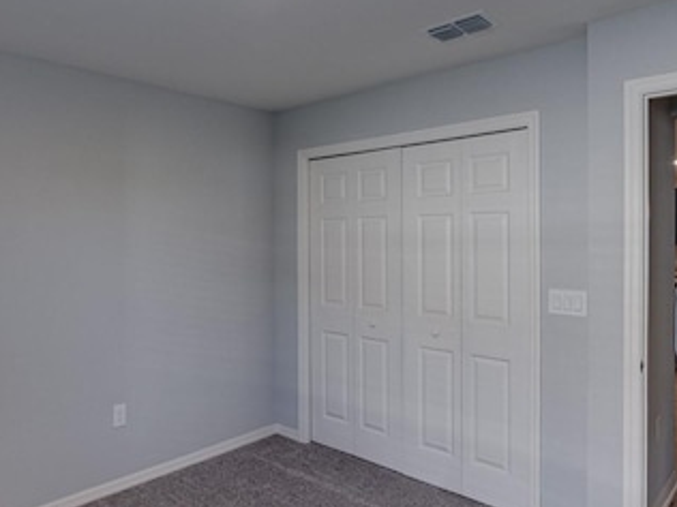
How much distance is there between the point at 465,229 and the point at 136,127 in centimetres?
204

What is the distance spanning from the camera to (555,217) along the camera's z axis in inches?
117

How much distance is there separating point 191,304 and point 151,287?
342 mm

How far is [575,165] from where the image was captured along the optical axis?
288 cm

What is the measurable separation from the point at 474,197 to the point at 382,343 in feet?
3.64

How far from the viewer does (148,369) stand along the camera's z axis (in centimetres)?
334

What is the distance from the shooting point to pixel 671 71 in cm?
243

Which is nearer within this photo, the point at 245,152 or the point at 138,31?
the point at 138,31

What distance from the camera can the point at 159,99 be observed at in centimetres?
341

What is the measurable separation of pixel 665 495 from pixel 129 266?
3333 millimetres

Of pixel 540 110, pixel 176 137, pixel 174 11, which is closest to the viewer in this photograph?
pixel 174 11

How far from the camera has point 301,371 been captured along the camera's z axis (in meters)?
4.09

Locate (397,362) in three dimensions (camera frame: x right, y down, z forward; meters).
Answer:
(0.35, 0.69, 3.66)

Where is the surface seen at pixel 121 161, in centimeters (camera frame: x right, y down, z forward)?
(-130, -54, 319)

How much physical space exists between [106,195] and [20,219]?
0.51 meters

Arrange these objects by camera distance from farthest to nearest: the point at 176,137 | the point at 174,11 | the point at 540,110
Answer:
1. the point at 176,137
2. the point at 540,110
3. the point at 174,11

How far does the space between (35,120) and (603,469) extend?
319cm

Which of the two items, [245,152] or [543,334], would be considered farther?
[245,152]

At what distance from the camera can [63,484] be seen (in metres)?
2.91

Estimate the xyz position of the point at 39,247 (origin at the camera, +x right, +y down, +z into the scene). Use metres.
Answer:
(-1.59, -0.03, 2.80)

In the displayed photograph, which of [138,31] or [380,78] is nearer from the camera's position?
[138,31]

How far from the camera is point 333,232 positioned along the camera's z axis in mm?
3953

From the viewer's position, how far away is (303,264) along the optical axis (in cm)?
409
